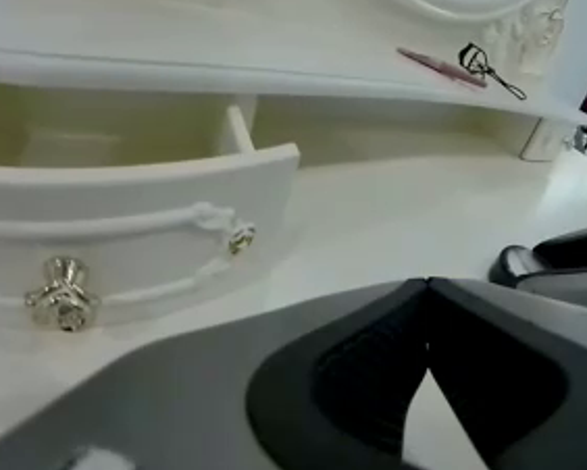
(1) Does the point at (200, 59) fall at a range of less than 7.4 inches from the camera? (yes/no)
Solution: yes
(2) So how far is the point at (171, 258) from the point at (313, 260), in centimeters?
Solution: 8.5 centimeters
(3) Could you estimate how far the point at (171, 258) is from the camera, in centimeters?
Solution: 12.8 centimeters
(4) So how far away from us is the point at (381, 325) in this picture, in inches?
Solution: 3.4 inches
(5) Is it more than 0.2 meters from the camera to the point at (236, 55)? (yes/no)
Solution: no
